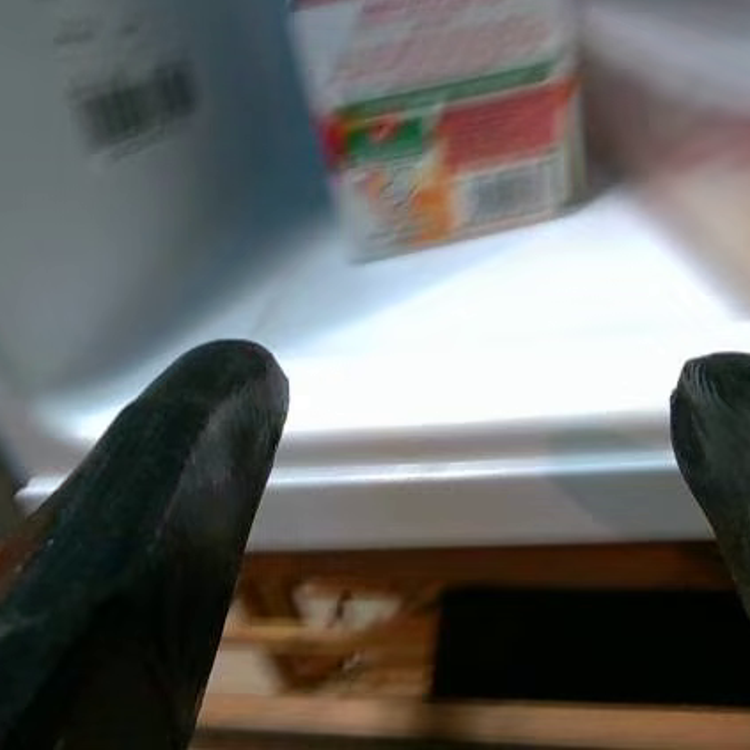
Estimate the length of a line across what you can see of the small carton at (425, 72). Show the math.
True size ≈ 6.9 cm
Endpoints: (306, 84), (574, 59)
Apparent size = √((574 - 306)² + (84 - 59)²) = 269 px
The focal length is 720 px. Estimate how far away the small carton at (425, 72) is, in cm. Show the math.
Distance = focal length × true size / apparent size = 720 × 6.9 / 269 = 18.5 cm
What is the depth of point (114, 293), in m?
0.18
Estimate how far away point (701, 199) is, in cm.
20.1
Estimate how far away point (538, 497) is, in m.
0.14
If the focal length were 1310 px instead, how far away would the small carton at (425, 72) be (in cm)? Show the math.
Distance = focal length × true size / apparent size = 1310 × 6.9 / 269 = 33.6 cm
